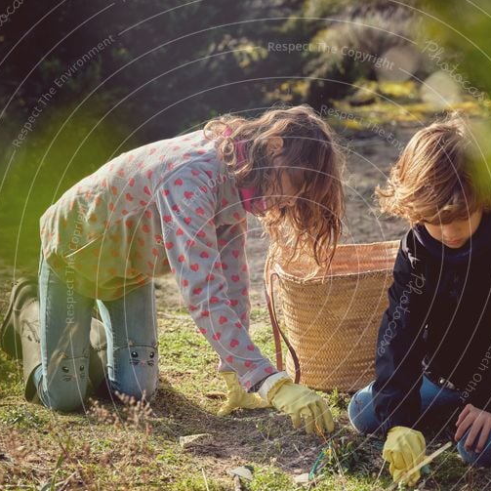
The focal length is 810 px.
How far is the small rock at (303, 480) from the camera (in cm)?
246.3
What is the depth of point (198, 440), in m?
2.793
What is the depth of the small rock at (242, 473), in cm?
249.8
